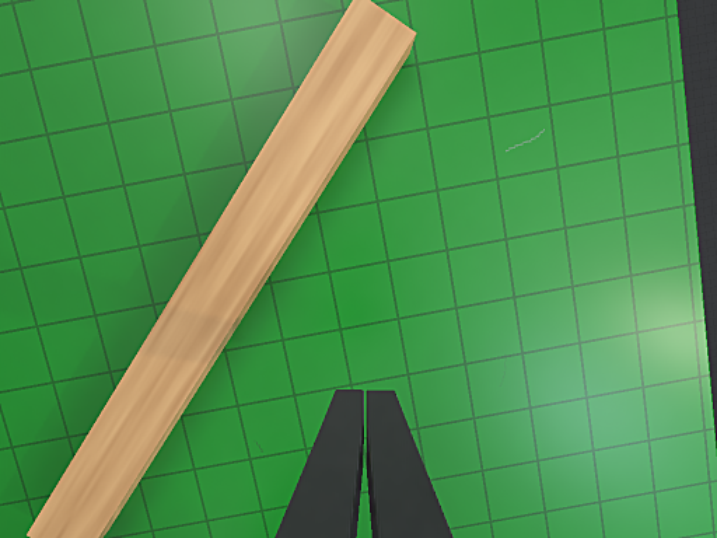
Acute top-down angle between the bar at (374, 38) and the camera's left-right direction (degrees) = 57
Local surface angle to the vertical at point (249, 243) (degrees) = 90
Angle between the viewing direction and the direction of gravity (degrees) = 7
